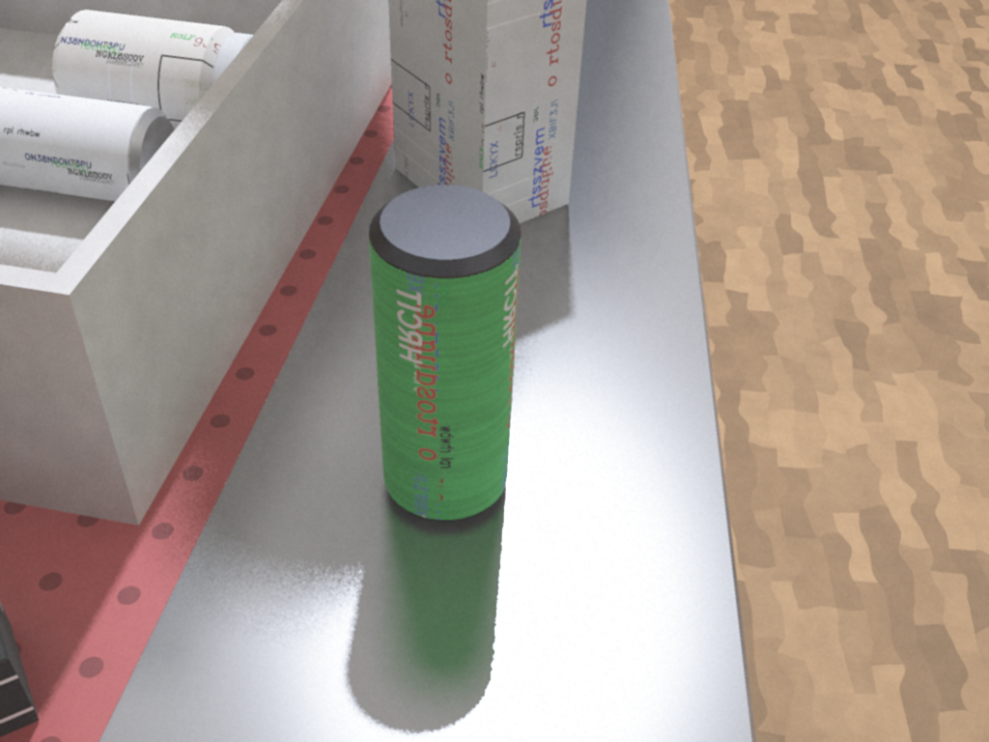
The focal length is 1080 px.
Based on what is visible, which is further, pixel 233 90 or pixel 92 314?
pixel 233 90

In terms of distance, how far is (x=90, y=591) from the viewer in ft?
1.37

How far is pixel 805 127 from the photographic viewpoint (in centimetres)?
229.9

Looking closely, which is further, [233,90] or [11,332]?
[233,90]

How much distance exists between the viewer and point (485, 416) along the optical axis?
0.41m

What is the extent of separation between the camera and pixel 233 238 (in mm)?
494

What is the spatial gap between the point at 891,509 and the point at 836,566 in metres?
0.14

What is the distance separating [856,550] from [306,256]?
3.626 ft

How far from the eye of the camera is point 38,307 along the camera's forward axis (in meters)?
0.37

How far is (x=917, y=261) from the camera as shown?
195.5 cm

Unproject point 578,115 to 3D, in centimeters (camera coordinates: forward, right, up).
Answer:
(70.0, 5.4, 16.5)

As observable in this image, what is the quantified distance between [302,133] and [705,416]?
0.25 m

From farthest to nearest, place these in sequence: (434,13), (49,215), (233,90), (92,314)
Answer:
(49,215) > (434,13) > (233,90) > (92,314)

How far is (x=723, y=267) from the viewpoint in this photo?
192.6cm

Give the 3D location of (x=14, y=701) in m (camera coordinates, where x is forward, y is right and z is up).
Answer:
(0.365, -0.161, -0.111)

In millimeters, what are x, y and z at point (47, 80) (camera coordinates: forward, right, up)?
(706, -291, 189)

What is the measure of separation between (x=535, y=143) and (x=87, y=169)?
0.24 meters

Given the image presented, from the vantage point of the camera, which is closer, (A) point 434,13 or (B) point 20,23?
(A) point 434,13

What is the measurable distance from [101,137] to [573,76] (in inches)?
9.80

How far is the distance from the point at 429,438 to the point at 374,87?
1.127 feet

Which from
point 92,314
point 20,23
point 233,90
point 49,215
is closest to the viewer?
point 92,314

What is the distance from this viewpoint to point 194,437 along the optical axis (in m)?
0.48

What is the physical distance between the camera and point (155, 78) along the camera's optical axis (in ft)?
2.00
